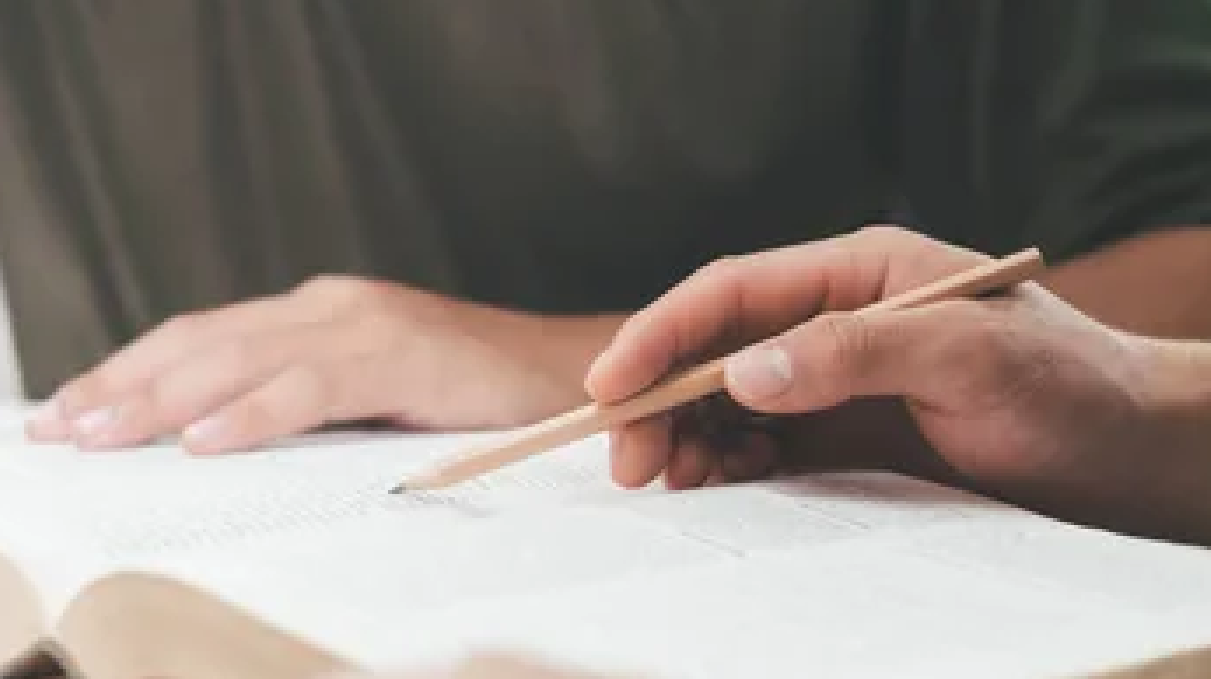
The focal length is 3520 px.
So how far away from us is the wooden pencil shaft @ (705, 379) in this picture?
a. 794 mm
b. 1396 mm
a

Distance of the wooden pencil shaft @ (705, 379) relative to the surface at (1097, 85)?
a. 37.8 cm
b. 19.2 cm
a

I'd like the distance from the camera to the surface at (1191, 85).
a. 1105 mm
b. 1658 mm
a

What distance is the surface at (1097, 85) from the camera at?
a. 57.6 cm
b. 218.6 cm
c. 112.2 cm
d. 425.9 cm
c

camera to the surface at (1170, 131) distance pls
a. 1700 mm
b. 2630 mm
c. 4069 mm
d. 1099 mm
d

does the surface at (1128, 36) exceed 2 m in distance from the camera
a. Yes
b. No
b

